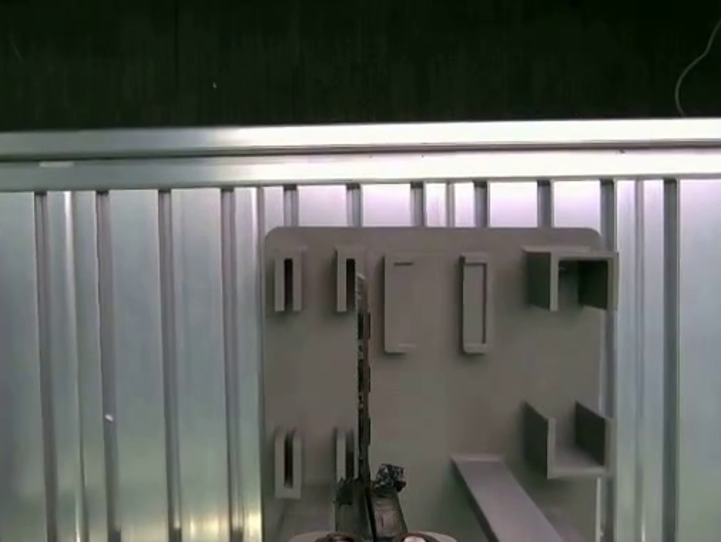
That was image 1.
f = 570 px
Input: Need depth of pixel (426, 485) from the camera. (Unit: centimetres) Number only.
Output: 35.7
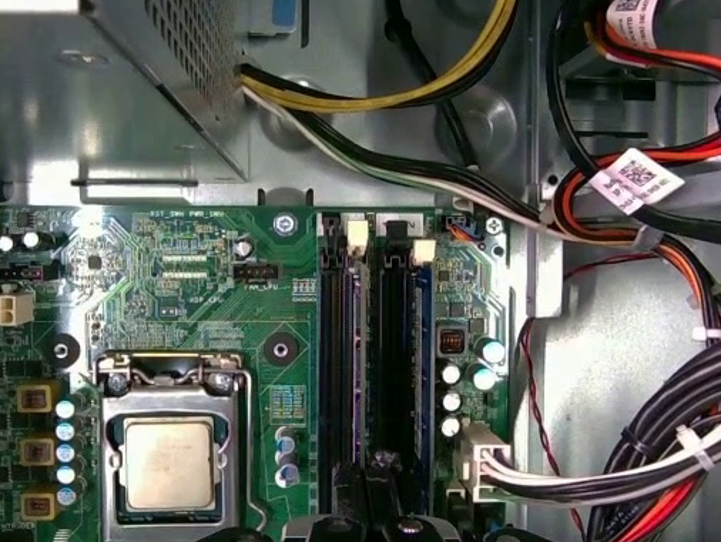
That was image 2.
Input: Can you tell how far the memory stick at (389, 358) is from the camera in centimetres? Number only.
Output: 19.0
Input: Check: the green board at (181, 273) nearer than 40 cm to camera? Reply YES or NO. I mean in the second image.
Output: YES.
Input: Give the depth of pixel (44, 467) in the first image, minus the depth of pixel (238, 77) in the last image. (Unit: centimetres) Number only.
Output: 17.9
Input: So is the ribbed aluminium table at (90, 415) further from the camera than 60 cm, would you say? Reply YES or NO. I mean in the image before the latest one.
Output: NO.
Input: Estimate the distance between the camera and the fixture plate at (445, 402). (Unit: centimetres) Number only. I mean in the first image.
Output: 35.4
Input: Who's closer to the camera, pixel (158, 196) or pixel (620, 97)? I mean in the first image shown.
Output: pixel (158, 196)
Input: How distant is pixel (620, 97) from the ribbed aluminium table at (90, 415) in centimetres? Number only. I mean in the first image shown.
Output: 121.5
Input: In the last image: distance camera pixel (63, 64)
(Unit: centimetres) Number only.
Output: 6.6
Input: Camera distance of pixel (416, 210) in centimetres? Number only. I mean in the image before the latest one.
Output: 35.8
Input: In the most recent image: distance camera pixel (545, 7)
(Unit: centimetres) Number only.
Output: 20.5
